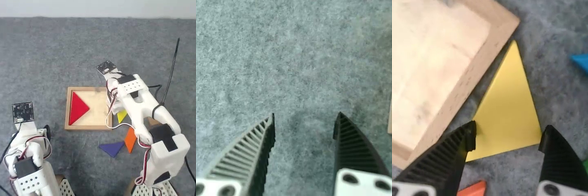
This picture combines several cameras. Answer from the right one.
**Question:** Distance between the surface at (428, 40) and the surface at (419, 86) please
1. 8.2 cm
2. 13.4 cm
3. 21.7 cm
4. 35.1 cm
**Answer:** 1

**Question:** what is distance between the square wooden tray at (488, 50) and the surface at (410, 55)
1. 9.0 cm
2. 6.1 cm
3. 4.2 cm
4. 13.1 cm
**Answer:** 4

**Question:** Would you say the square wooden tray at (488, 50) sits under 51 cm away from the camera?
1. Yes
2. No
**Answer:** 1

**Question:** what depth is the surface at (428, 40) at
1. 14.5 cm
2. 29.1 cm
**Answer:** 2

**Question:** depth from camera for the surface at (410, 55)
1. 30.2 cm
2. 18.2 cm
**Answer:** 1

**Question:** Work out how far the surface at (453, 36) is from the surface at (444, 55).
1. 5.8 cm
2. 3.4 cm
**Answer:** 2

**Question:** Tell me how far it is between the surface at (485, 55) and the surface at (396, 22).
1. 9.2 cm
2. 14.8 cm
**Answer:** 2

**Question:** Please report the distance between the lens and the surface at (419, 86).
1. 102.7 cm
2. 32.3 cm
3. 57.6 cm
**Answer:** 2

